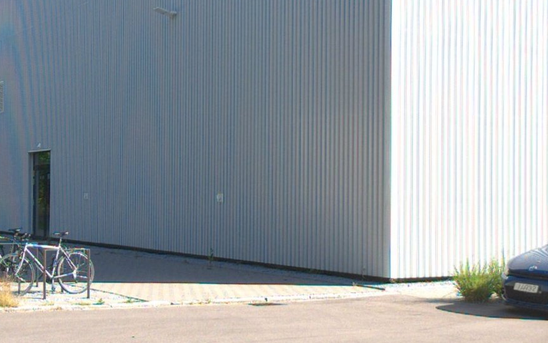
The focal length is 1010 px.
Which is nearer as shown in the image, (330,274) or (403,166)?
(403,166)

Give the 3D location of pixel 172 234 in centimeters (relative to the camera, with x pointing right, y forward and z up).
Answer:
(-263, 2591, -154)

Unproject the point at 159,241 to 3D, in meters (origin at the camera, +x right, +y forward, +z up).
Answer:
(-3.04, 26.52, -1.75)

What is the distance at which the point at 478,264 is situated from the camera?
19.7m

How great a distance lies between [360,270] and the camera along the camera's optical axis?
19296 millimetres

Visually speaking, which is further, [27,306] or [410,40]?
[410,40]

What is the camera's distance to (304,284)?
735 inches

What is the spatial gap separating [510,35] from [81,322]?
446 inches

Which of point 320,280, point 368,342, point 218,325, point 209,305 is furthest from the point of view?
point 320,280

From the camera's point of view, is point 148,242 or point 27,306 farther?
point 148,242

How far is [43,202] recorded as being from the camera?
3634 centimetres

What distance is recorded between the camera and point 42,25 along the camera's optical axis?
1353 inches

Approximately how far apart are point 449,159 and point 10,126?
22446mm

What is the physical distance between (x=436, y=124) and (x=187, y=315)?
752 cm

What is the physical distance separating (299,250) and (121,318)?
852 centimetres

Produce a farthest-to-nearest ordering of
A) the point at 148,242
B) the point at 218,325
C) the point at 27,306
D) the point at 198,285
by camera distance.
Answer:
the point at 148,242, the point at 198,285, the point at 27,306, the point at 218,325

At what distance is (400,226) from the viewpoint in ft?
61.3

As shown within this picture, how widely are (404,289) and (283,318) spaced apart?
5185mm

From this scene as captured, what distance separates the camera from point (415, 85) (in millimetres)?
18928

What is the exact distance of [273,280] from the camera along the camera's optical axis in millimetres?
19324

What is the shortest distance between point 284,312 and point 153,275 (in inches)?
267

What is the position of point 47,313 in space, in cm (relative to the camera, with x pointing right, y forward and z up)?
(-309, 1353, -185)

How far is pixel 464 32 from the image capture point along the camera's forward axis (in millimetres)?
19616
